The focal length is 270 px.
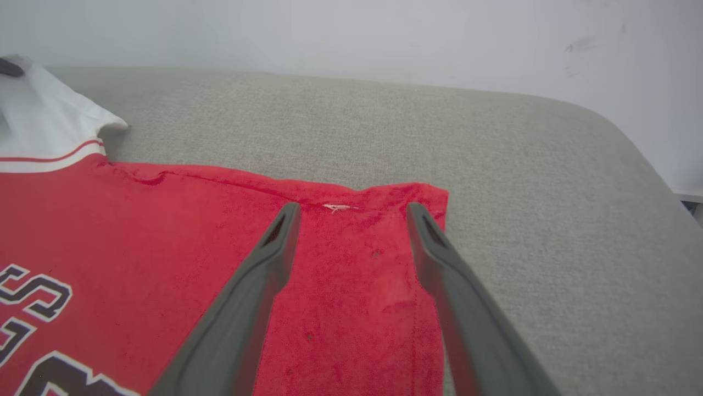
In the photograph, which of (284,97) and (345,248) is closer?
(345,248)

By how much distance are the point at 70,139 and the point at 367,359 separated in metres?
0.306

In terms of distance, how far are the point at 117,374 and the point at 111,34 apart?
0.676m

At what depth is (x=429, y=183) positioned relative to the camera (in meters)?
0.225

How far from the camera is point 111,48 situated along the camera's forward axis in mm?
544

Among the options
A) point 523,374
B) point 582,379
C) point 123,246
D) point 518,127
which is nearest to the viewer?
point 523,374

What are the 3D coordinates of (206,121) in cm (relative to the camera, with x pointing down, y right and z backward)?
(-7.5, -14.7, -27.4)

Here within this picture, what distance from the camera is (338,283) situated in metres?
0.166

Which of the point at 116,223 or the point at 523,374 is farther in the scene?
the point at 116,223

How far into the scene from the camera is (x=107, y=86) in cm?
33.4

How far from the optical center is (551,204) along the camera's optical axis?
21.7cm

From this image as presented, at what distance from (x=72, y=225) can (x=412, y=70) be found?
51.8cm

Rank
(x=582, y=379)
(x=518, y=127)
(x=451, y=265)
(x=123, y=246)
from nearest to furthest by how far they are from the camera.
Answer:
1. (x=451, y=265)
2. (x=582, y=379)
3. (x=123, y=246)
4. (x=518, y=127)

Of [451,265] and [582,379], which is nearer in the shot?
[451,265]

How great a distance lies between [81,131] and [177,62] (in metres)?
0.402

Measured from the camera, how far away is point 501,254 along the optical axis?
18.6 centimetres

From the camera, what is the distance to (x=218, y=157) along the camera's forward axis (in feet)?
0.782

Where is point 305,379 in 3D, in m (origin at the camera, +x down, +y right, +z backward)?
(0.095, -0.023, -0.136)

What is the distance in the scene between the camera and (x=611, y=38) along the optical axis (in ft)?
1.353

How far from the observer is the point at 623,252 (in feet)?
0.629

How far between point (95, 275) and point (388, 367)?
0.188 meters

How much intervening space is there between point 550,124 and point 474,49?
234mm

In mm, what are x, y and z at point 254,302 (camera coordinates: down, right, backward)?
(28, -25, -69)
